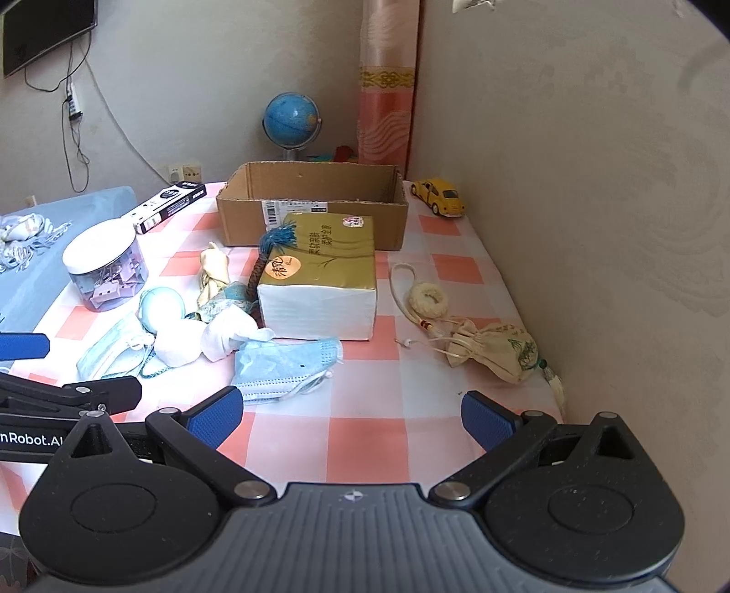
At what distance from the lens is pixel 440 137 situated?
0.631 m

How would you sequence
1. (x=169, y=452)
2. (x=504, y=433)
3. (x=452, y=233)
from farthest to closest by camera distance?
(x=452, y=233), (x=504, y=433), (x=169, y=452)

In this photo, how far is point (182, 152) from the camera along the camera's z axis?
1238mm

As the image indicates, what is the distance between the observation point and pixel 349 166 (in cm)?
46.2

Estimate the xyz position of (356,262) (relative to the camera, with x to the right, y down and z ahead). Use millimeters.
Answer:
(3, -43, 287)

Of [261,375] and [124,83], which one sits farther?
[124,83]

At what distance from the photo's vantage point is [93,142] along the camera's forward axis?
1.113m

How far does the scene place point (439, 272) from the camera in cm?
38.3

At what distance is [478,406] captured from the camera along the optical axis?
115 millimetres

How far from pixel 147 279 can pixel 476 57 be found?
1.909 ft

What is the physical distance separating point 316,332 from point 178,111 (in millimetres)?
1381

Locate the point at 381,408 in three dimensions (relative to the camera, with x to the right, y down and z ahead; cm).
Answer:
(2.2, 7.1, 24.9)

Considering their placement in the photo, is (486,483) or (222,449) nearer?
(486,483)

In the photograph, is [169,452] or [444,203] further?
[444,203]

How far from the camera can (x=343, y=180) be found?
47.5 centimetres

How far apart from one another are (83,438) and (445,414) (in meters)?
0.233

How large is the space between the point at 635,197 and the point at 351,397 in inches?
10.38

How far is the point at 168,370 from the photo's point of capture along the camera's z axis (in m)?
0.264

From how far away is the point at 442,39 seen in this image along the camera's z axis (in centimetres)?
54.1

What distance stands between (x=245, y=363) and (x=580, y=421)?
27.5 centimetres

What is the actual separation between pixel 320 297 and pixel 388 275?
12.8cm

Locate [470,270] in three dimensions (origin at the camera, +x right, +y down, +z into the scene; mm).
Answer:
(141, -52, 390)

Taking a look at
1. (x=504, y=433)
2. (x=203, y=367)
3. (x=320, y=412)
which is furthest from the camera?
(x=203, y=367)
